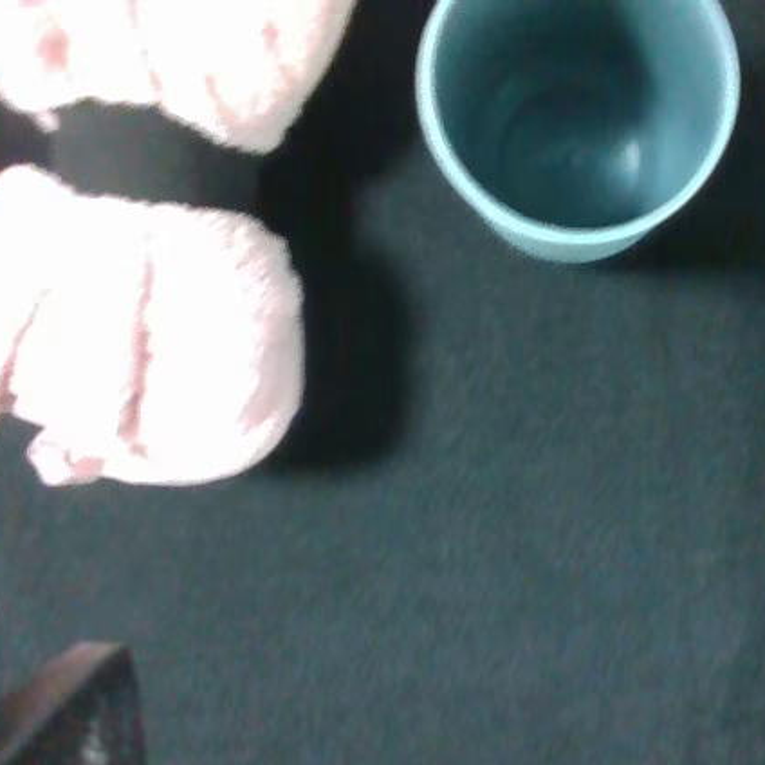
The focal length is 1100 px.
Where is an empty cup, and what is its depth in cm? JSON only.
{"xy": [576, 118], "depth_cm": 35.7}
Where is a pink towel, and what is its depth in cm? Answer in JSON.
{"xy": [118, 273], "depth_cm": 29.3}
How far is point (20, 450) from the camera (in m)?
0.369
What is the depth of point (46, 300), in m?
0.296
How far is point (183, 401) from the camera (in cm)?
30.0
